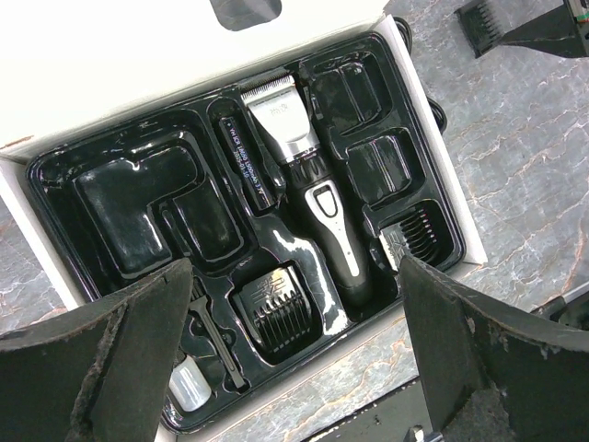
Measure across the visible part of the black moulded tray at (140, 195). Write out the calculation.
Physical size: about 19.2 cm
Opposite edges: (195, 96), (323, 351)
Size in pixels = sqrt((323 - 195)^2 + (351 - 96)^2) = 285 px
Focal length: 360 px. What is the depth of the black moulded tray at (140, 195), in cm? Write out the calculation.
Distance = focal length * physical size / size in pixels = 360 * 19.2 / 285 = 24.3 cm
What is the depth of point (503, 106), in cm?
36.7
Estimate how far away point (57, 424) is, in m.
0.068
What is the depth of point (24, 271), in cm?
24.6
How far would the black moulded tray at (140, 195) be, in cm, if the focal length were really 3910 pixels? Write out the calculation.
Distance = focal length * physical size / size in pixels = 3910 * 19.2 / 285 = 263.4 cm
